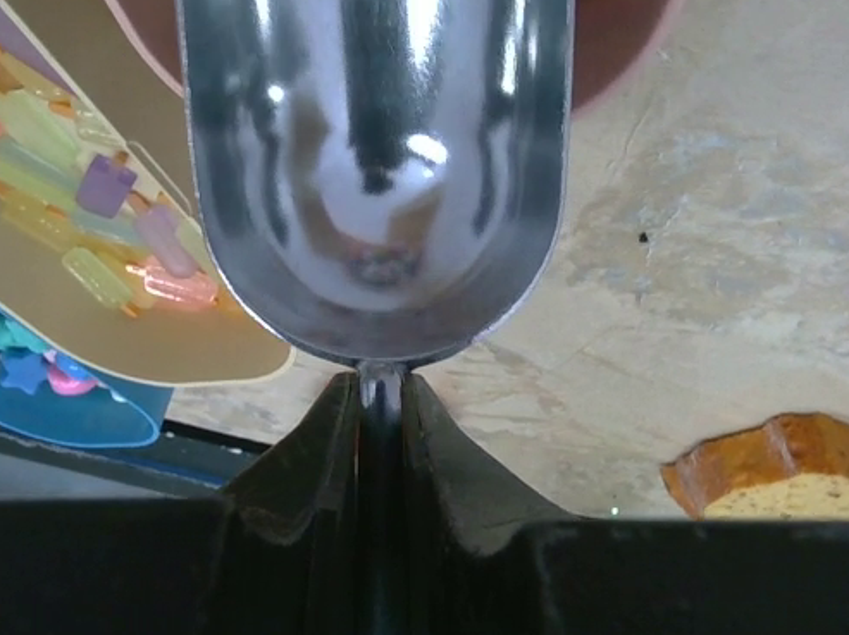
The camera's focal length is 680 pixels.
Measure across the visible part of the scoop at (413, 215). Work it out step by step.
Actual span ~ 5.5 cm
Edges: (202, 215), (558, 215)
Apparent span = 558 - 202 = 356 px
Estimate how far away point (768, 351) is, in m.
0.250
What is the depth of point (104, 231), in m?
0.239
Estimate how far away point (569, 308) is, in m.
0.249
